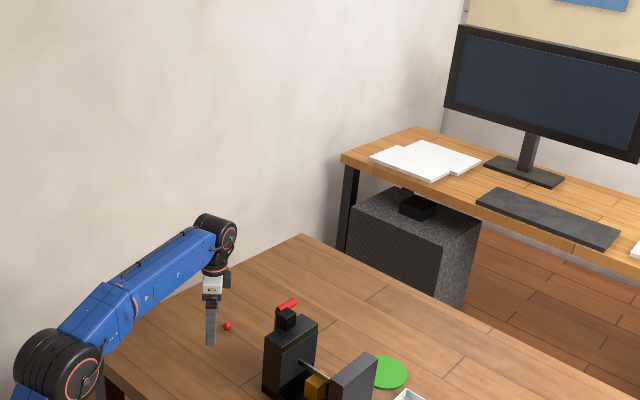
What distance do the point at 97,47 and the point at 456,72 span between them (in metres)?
1.814

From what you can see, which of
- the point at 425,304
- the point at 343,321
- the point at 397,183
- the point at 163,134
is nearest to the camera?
the point at 343,321

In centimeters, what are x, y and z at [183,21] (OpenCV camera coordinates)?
(-50.5, -66.0, 226.9)

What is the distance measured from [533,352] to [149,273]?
119.1cm

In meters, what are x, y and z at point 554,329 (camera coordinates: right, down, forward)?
(1.228, 0.678, 3.213)

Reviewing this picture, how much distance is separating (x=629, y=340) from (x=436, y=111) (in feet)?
5.955

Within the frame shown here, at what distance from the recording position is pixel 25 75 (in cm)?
188.4

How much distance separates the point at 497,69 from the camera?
2984 millimetres

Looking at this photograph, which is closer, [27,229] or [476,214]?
[27,229]

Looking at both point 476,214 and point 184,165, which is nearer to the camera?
point 184,165

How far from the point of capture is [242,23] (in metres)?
2.498

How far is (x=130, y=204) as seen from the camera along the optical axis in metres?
2.375

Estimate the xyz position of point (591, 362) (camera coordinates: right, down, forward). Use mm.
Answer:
(1326, 793, 2997)

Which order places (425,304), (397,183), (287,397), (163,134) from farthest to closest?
(397,183) > (163,134) > (425,304) > (287,397)

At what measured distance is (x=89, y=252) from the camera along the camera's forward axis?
2.303m

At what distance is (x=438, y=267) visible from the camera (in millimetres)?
2879

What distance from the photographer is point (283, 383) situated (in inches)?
61.09

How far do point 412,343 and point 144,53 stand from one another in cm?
135.7

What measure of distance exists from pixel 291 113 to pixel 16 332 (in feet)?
4.919

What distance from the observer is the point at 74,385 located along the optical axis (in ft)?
3.584

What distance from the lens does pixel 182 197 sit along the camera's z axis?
2576 millimetres

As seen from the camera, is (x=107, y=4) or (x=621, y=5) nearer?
(x=107, y=4)

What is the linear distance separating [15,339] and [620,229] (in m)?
2.432
